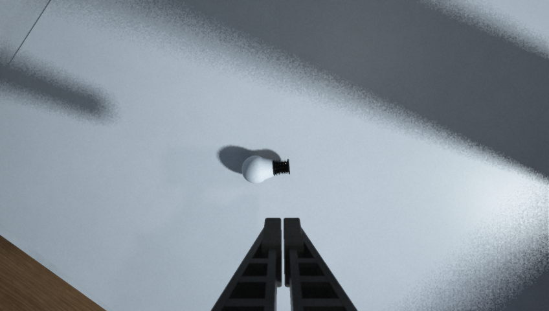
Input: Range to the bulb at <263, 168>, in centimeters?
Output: 18.9 cm or so.
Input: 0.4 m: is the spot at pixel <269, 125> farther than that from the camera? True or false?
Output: False
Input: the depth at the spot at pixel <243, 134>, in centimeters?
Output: Approximately 20.3 cm.
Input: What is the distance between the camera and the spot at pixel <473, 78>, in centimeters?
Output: Looks like 18.9 cm.
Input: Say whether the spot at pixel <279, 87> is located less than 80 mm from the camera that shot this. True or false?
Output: False
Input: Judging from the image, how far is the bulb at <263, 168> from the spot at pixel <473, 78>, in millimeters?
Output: Just about 161 mm.
